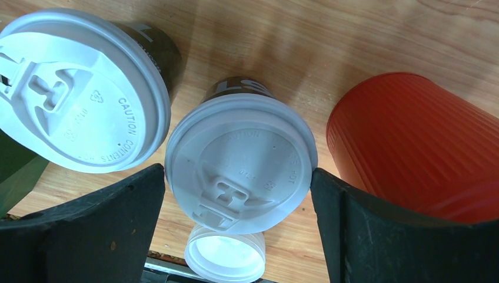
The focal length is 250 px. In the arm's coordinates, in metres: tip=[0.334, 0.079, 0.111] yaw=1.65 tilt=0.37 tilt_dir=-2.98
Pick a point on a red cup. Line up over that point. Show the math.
Red cup: pixel (413, 138)
Spot straight below the gripper: (236, 170)
Offset right in the picture ≈ 0.098 m
Offset up in the picture ≈ 0.020 m
Picture right, in the arm's axes = (cos(yaw), sin(yaw)) = (cos(1.65), sin(1.65)) = (-0.079, 0.997)
Picture up, in the arm's axes = (-sin(yaw), cos(yaw)) = (-0.997, -0.079)
Move = offset right × picture right + offset up × picture up = 0.098 × (-0.079, 0.997) + 0.020 × (-0.997, -0.079) = (-0.028, 0.096) m
New position = tip + move = (0.334, 0.079) + (-0.028, 0.096) = (0.306, 0.175) m
Length of the move = √((-0.028)² + 0.096²) = 0.100 m
Lined up to begin with (within 0.02 m)? 0.100 ≥ 0.02, so no
